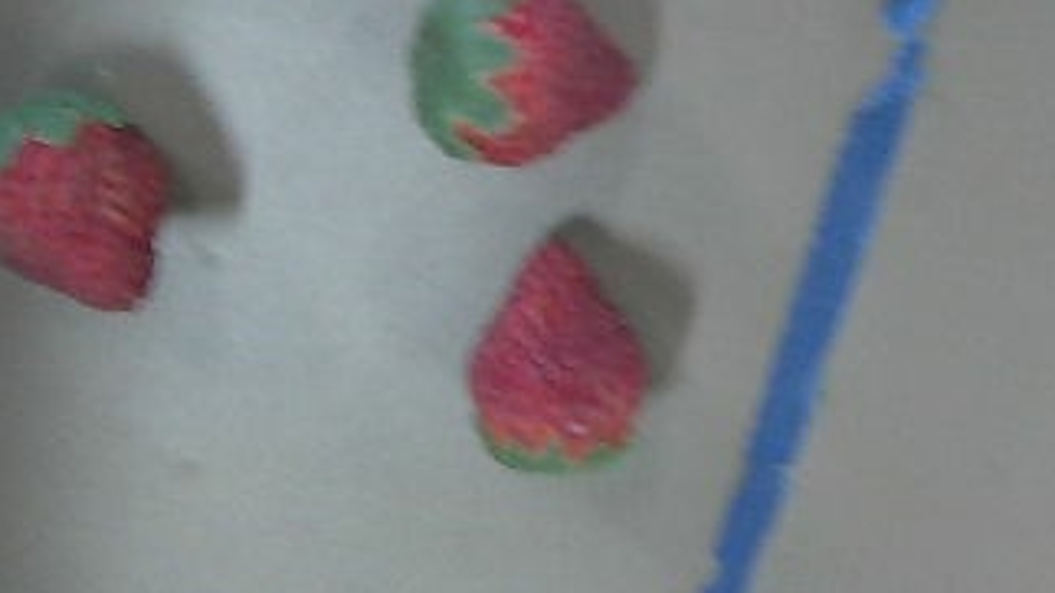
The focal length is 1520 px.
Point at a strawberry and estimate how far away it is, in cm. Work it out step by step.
Location: (70, 198)
Endpoints: (31, 280), (109, 106)
Span in the image = √((109 − 31)² + (280 − 106)²) = 191 px
Real span ≈ 3.1 cm
Distance from the camera = focal length × real span ÷ span in the image = 1520 × 3.1 ÷ 191 = 24.7 cm
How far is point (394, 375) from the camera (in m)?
0.282
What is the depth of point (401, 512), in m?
0.291
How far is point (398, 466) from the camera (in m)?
0.288
